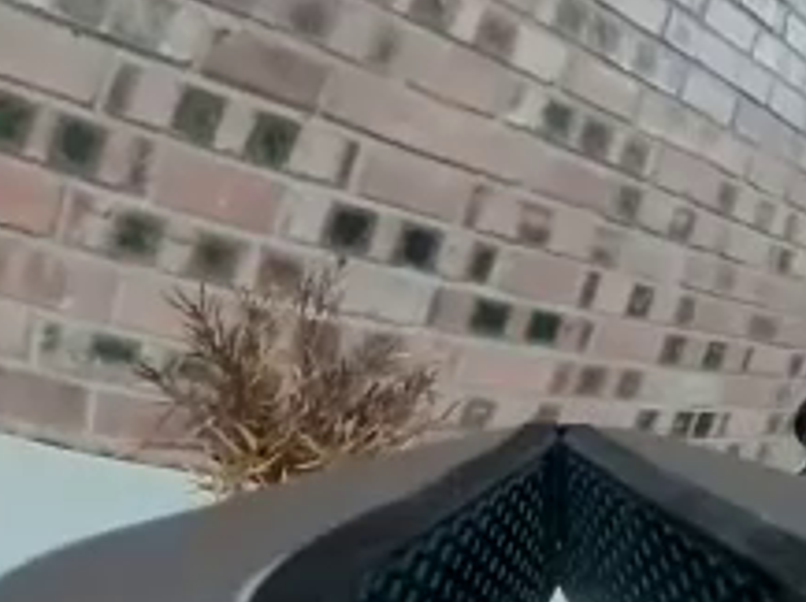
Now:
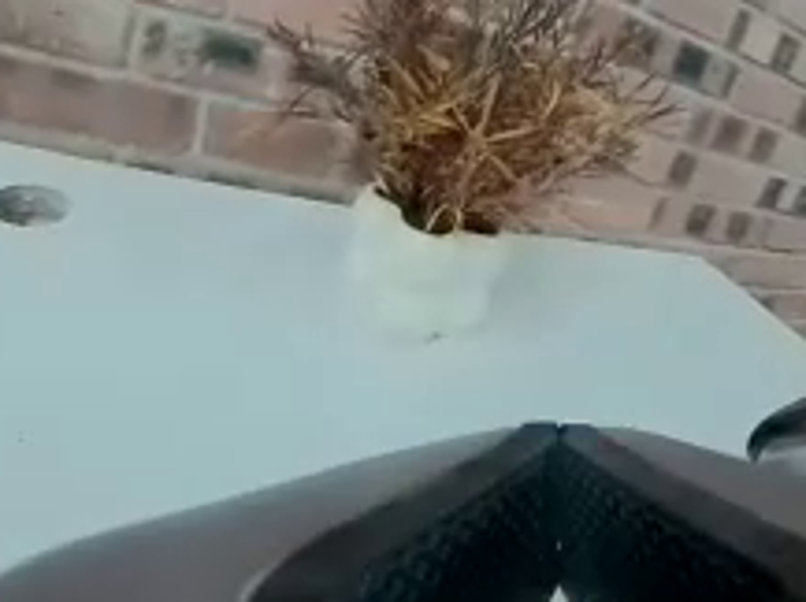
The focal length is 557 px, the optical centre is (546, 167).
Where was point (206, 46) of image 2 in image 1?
[94, 346]
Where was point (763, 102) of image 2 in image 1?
[623, 346]
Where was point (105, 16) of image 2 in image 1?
[9, 317]
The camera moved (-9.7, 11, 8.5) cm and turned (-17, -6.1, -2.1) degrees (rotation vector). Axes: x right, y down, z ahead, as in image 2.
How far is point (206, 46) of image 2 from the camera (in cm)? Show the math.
Same point in image 1: (94, 346)
Lens distortion: too large to triangulate
Estimated depth ~ 39.7 cm
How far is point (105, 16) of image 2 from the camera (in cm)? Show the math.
Same point in image 1: (9, 317)
Lens distortion: too large to triangulate
Estimated depth ~ 35.4 cm
